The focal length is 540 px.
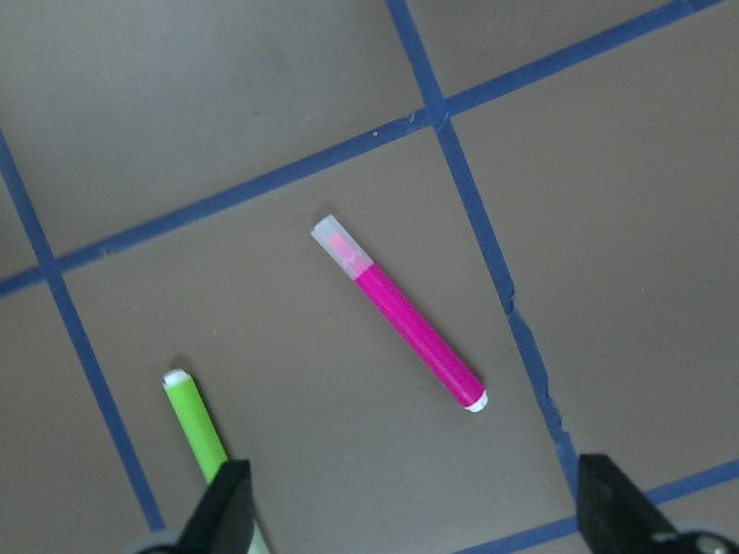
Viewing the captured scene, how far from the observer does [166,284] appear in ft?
1.01

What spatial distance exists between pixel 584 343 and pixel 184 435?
23.3 cm

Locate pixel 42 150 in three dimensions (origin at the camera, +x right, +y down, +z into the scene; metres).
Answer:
(-0.189, -0.073, 0.307)

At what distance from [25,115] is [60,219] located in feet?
0.20

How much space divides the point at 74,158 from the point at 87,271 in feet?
0.21

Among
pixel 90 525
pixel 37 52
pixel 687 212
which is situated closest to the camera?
pixel 687 212

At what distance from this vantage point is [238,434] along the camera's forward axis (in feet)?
1.02

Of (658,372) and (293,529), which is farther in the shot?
(293,529)

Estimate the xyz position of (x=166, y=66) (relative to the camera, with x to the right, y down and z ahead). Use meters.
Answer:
(-0.114, -0.117, 0.297)

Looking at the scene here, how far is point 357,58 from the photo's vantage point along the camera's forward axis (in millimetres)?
288

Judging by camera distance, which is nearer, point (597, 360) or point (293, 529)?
point (597, 360)

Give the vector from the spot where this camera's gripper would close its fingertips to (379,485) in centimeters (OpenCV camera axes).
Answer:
(-0.8, 6.1, 14.6)

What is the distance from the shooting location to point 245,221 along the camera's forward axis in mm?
300

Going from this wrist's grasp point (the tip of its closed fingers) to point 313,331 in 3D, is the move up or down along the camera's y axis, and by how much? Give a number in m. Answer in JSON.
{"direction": "up", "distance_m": 0.027}

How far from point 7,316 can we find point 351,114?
0.770ft

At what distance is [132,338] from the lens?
0.31m

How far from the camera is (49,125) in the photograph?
306 mm

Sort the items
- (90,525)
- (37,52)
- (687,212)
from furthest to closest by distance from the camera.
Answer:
(90,525) > (37,52) > (687,212)

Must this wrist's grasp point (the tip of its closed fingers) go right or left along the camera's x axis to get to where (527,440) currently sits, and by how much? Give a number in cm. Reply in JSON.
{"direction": "right", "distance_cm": 7.4}

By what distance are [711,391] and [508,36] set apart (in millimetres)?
218

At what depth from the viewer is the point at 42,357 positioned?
0.32m

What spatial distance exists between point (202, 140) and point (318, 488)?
20.8 cm

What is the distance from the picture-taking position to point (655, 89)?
277mm

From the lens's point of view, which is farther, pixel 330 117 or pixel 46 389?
pixel 46 389

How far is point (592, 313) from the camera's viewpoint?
0.29 m

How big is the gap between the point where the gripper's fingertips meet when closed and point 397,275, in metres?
0.15

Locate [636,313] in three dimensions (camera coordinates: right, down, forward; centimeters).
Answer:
(14.1, 1.9, 28.6)
